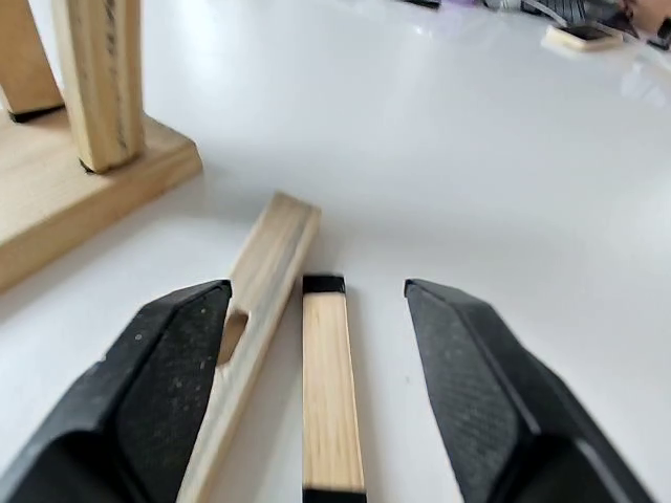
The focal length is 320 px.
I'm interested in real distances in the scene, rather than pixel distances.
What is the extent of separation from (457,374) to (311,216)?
0.133 meters

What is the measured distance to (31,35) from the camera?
19.2cm

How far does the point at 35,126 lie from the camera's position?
0.668ft

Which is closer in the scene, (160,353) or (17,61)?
(160,353)

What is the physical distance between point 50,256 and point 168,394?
0.162 metres

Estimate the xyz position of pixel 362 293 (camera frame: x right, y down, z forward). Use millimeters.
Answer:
(18, 14, 181)

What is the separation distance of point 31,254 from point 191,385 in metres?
0.152

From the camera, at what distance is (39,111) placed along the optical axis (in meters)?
0.213

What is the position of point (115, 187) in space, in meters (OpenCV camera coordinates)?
(-0.123, -0.048, 0.184)

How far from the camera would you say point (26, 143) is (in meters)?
0.193

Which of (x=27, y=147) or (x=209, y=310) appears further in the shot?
(x=27, y=147)

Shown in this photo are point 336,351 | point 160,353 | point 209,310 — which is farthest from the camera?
point 336,351

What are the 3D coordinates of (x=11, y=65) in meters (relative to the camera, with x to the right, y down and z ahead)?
(-0.199, -0.128, 0.190)

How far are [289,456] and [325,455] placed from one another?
1.7 centimetres

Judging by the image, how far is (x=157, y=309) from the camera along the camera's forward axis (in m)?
0.069

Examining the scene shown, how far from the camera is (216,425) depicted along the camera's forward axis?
0.117 meters

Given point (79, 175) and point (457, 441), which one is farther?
point (79, 175)

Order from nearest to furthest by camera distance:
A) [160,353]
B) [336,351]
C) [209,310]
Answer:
[160,353]
[209,310]
[336,351]

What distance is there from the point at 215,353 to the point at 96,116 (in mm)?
154

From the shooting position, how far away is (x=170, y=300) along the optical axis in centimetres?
7.4

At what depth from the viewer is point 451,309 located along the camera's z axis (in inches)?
2.77

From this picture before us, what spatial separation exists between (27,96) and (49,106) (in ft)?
0.043

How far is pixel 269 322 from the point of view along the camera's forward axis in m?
0.142
